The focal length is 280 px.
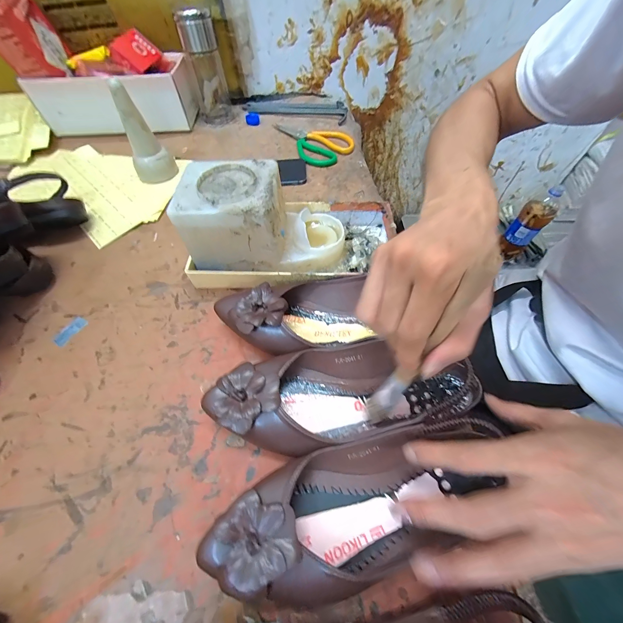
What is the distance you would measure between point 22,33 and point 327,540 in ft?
2.650

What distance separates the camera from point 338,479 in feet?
0.841

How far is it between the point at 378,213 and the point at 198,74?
1.597 ft

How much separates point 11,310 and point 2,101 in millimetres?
538

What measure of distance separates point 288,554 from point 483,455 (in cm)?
16.0

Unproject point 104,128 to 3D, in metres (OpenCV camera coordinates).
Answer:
(-0.423, -0.375, 0.565)

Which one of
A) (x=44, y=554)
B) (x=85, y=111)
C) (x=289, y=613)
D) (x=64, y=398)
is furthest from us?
(x=85, y=111)

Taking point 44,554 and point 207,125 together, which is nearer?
point 44,554

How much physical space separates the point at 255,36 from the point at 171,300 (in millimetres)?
606

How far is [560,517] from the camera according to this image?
16.6 cm

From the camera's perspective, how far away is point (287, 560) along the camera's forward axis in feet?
0.673

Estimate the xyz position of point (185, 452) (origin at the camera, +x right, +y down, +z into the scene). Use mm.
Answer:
(-126, 142, 277)

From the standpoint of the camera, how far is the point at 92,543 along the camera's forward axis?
240 millimetres

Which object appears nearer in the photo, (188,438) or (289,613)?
(289,613)

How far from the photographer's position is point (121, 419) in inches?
11.67

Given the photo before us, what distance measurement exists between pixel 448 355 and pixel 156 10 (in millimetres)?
761

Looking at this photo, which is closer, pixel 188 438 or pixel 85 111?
pixel 188 438

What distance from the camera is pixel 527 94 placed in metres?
0.273

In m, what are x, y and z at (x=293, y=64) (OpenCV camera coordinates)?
(-0.041, -0.564, 0.632)

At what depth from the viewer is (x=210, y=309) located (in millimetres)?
366

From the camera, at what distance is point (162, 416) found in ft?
0.970

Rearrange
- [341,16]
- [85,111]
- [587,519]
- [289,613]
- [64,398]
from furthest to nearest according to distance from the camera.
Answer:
[341,16]
[85,111]
[64,398]
[289,613]
[587,519]

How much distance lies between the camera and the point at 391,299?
193 millimetres
